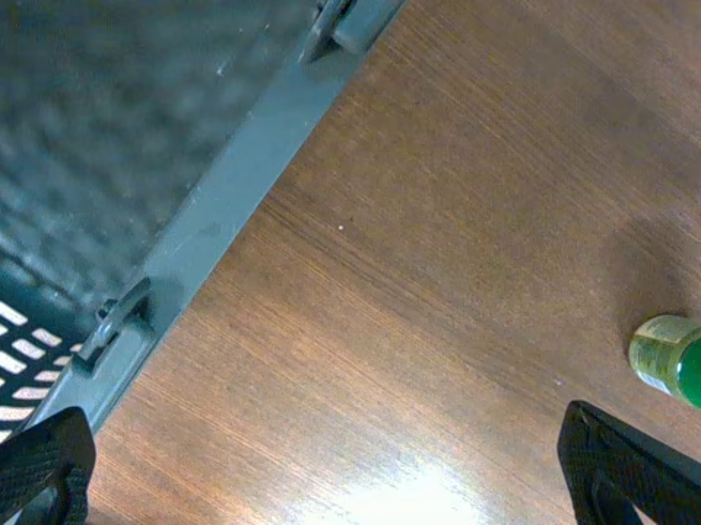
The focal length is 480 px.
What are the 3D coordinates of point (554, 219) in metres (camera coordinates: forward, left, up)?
(0.427, -0.180, 0.038)

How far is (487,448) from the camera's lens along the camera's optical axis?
1.446ft

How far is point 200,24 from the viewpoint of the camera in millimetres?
350

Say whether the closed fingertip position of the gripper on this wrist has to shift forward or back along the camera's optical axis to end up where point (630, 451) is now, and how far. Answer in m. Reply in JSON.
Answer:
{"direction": "back", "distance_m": 0.017}

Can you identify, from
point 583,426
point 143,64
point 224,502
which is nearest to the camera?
point 583,426

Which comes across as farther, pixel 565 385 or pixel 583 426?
pixel 565 385

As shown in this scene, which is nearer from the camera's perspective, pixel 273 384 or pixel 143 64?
pixel 143 64

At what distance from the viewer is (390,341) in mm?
421

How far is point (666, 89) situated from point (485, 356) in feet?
0.938

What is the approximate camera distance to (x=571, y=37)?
0.414 metres

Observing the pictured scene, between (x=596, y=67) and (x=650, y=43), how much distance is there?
0.175ft

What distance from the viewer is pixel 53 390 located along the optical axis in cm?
22.1

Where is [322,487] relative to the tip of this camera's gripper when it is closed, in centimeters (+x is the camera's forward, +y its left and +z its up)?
(33.2, 2.1, -17.1)

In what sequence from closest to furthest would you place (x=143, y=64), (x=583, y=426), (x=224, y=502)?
(x=583, y=426) < (x=143, y=64) < (x=224, y=502)

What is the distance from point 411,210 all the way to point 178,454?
295 mm

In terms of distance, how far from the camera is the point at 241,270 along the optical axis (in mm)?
400

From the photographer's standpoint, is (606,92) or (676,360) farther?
(606,92)

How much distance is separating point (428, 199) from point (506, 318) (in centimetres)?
12.9

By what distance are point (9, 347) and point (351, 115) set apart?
30.5 cm

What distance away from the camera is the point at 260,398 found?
41.3 cm

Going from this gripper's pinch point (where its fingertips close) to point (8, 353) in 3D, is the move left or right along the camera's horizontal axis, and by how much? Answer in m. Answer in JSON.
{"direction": "left", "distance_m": 0.218}

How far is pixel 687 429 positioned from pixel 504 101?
35.6 centimetres

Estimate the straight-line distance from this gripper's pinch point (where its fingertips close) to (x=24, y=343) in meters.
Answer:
0.312

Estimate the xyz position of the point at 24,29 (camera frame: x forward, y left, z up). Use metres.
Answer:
(0.336, 0.241, 0.172)

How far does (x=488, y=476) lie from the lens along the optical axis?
1.455ft

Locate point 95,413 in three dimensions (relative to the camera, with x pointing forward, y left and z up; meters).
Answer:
(0.220, 0.122, -0.072)

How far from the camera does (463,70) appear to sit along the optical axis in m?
0.406
